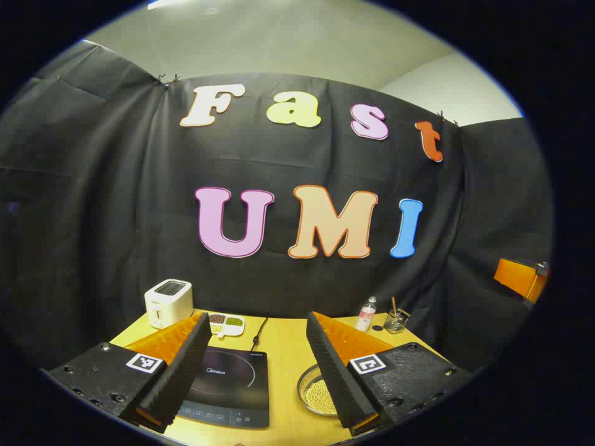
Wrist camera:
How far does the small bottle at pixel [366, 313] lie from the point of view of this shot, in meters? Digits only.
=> 0.638
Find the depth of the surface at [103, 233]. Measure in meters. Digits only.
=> 0.462
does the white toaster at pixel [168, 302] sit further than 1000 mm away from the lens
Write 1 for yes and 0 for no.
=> 0
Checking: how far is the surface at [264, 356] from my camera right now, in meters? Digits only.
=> 0.431
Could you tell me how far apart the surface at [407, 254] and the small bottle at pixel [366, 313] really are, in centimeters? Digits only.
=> 35.4
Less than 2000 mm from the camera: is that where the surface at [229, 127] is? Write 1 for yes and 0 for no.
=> 1
